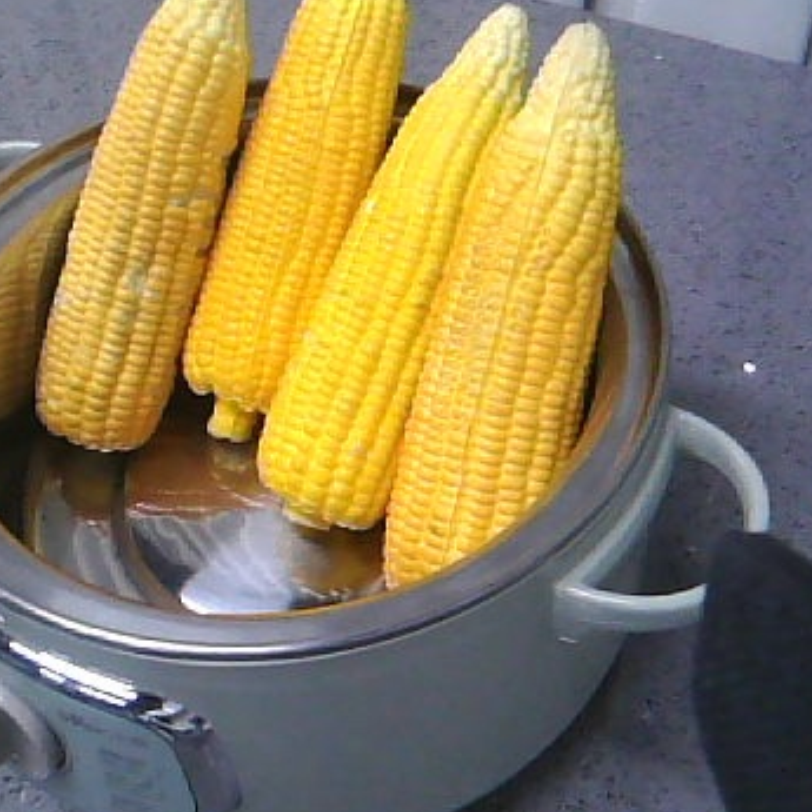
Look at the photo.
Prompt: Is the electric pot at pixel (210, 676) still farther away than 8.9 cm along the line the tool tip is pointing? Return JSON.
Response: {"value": true}

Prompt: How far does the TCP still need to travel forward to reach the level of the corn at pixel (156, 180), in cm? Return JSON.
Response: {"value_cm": 27.5}

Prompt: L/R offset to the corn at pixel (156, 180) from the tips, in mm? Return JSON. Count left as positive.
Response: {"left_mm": 61}

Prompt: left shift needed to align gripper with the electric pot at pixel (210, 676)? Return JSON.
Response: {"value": true}

